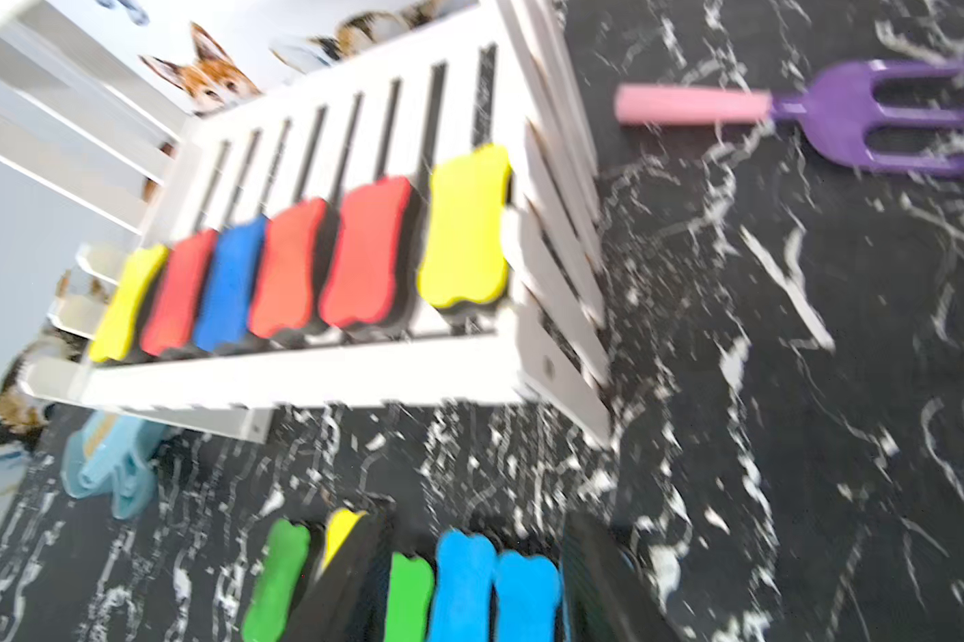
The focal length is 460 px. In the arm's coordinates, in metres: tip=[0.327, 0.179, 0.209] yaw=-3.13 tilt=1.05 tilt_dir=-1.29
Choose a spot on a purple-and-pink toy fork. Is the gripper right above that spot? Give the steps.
Purple-and-pink toy fork: at (834, 114)
Spot straight below the gripper: (633, 551)
Error right in the image ≈ 0.160 m
Error up in the image ≈ 0.220 m
Image right, in the arm's axes = (cos(yaw), sin(yaw)) = (cos(-3.13), sin(-3.13)) = (-1.000, -0.012)
Image up, in the arm's axes = (-sin(yaw), cos(yaw)) = (0.012, -1.000)
Move = error right × image right + error up × image up = 0.160 × (-1.000, -0.012) + 0.220 × (0.012, -1.000) = (-0.157, -0.222) m
New position = tip + move = (0.327, 0.179) + (-0.157, -0.222) = (0.170, -0.043) m
Distance to move = √((-0.157)² + (-0.222)²) = 0.272 m
Lined up (within 0.02 m)? 0.272 ≥ 0.02, so no
